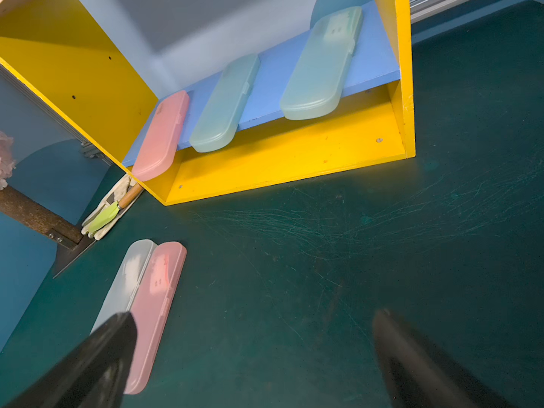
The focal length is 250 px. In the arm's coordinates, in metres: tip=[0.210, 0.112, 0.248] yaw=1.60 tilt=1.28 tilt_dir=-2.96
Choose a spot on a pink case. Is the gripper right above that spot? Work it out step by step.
Pink case: at (156, 291)
Spot straight below the gripper: (368, 406)
Error right in the image: about -0.305 m
Error up in the image: about 0.156 m
Image right, in the arm's axes = (cos(yaw), sin(yaw)) = (cos(1.60), sin(1.60)) = (-0.029, 1.000)
Image up, in the arm's axes = (-sin(yaw), cos(yaw)) = (-1.000, -0.029)
Move = error right * image right + error up * image up = -0.305 * (-0.029, 1.000) + 0.156 * (-1.000, -0.029) = (-0.147, -0.310) m
Target = tip + move = (0.210, 0.112) + (-0.147, -0.310) = (0.063, -0.198) m
Distance to move = sqrt((-0.147)^2 + (-0.310)^2) = 0.343 m
Lined up (within 0.02 m)? 0.343 >= 0.02, so no
